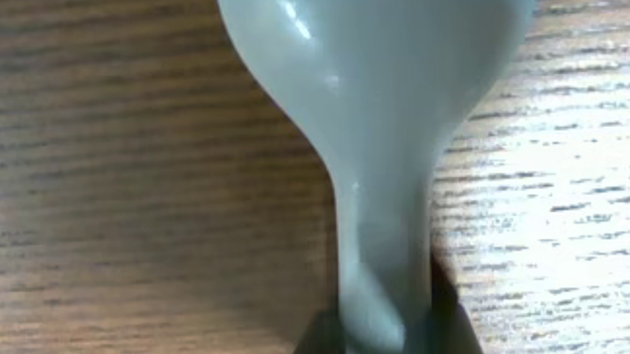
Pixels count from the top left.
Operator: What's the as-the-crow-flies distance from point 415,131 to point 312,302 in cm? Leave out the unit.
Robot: 3.6
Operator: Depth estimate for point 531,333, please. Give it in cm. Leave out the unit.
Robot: 9.7
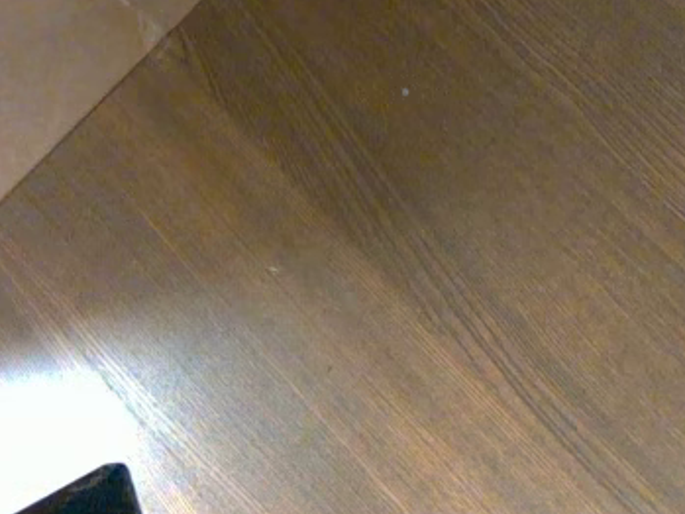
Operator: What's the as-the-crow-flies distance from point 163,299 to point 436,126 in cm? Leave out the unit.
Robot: 23.3
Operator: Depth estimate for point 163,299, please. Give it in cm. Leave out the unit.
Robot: 49.0
